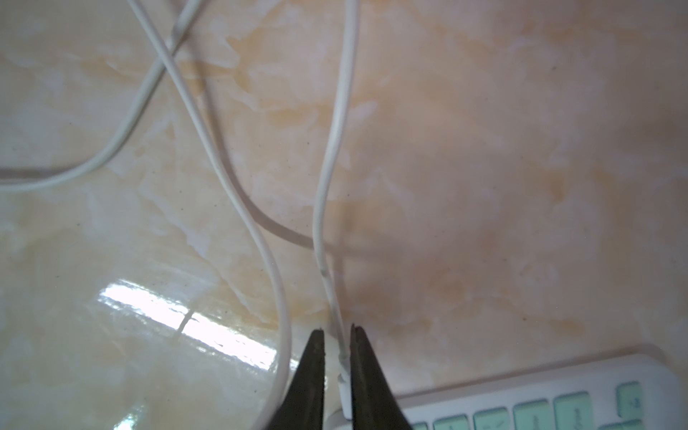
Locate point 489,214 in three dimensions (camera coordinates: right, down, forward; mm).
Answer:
(64, 3, 100)

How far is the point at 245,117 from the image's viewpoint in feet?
0.317

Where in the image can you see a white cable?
(319, 209)

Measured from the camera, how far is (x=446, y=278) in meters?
0.103

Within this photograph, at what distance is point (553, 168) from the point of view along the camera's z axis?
0.324 feet

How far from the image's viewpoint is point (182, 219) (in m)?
0.100

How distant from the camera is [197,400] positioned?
10.8cm

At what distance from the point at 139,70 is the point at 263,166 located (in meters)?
0.059

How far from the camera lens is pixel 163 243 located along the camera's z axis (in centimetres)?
10.1

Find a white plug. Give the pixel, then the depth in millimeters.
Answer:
[344, 387], 106 millimeters

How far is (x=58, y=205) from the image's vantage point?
10.0 cm

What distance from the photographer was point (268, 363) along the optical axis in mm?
106

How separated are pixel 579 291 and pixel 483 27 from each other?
0.363 ft

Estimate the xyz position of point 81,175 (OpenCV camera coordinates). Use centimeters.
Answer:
(-10.4, -1.2, 9.8)

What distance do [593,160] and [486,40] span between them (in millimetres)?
64

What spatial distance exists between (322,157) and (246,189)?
1.32 inches
